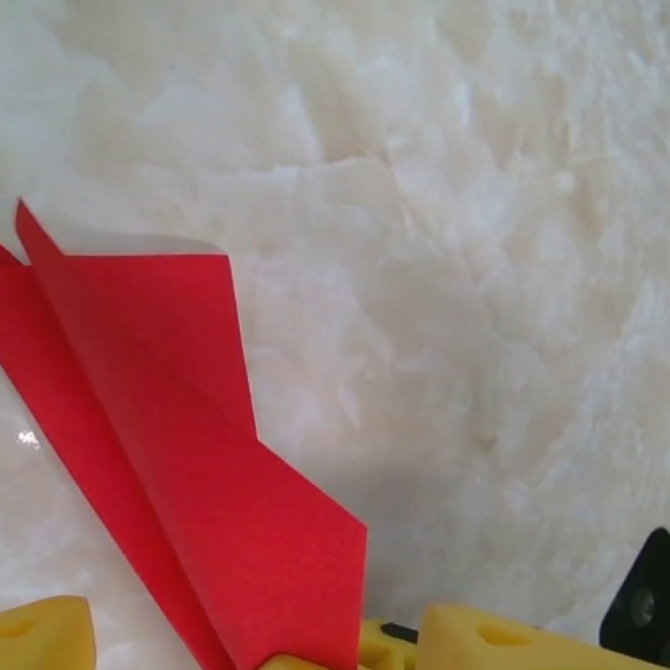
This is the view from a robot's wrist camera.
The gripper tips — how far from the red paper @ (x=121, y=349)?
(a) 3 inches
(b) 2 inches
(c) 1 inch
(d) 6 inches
a
